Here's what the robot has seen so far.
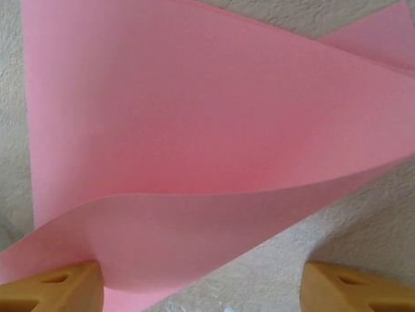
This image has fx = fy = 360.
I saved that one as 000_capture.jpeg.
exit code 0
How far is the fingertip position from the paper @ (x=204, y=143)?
Around 3.8 cm, I'd say.

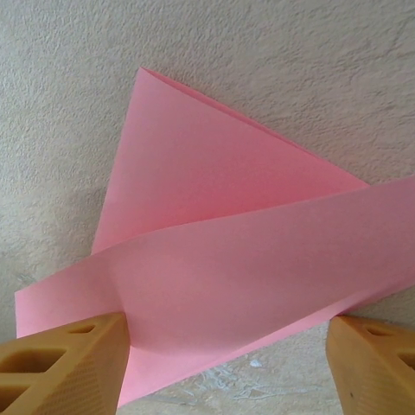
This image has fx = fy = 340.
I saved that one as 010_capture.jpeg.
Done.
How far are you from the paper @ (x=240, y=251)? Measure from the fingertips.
It's 2.6 cm.

